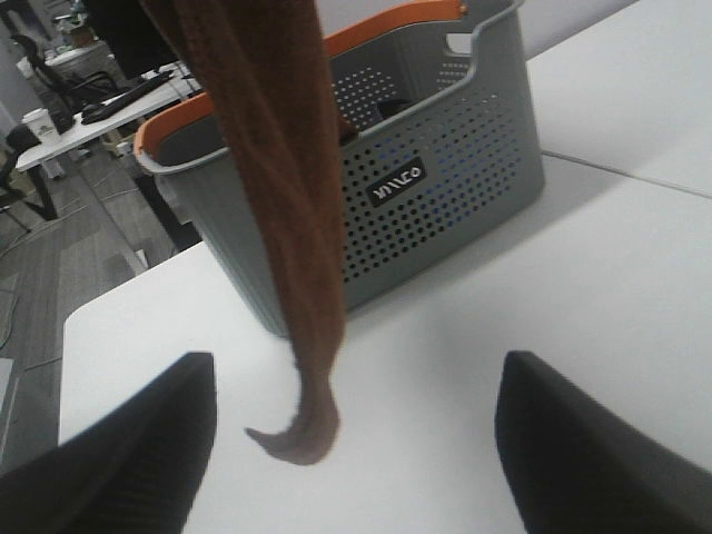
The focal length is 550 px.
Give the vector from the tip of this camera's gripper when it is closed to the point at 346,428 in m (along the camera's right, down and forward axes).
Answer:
(-0.007, 0.091, 0.257)

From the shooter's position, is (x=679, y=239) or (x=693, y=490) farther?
(x=679, y=239)

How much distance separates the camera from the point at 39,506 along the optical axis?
0.064 m

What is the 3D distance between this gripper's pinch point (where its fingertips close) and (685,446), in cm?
26.1

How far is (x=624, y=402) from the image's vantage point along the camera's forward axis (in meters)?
0.327

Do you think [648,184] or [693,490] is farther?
[648,184]

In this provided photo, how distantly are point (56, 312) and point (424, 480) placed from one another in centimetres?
222.3

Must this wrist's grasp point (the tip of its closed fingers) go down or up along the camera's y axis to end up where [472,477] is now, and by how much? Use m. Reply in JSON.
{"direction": "down", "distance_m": 0.101}

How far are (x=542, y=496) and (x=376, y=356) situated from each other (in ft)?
1.052

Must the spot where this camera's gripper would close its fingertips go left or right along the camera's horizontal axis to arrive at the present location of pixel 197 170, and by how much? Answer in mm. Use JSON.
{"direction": "left", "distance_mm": 113}

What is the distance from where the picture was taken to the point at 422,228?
484 millimetres

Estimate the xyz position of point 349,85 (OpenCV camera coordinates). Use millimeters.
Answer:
(-7, -186, 638)

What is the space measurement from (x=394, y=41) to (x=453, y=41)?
8.1 centimetres

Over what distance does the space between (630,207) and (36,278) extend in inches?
102.75

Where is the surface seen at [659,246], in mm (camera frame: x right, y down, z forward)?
(217, -1, 403)

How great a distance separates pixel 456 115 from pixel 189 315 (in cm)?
32.3

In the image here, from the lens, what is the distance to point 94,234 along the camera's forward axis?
260.6 cm

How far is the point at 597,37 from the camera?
2.367ft

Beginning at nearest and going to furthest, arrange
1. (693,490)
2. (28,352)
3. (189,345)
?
(693,490) → (189,345) → (28,352)

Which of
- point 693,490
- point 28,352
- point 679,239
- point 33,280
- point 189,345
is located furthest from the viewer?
point 33,280

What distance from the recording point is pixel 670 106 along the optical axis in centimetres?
55.2

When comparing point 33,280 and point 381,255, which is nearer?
point 381,255

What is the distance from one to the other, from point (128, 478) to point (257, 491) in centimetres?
32.1

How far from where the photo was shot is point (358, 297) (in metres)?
0.480

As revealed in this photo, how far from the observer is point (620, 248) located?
414 millimetres

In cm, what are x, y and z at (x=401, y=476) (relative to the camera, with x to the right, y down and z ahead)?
(2.7, 13.8, 33.9)

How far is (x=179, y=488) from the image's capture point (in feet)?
0.324
